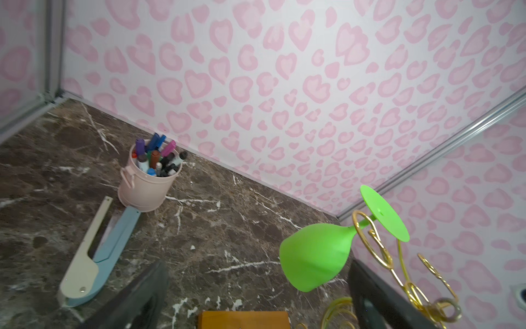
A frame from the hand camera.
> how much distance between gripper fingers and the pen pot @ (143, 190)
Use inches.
13.0
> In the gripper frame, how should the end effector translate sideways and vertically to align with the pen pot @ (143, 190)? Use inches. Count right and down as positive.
[-8.4, 4.3]
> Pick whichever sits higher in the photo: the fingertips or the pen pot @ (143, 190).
the pen pot @ (143, 190)
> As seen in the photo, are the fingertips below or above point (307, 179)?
below
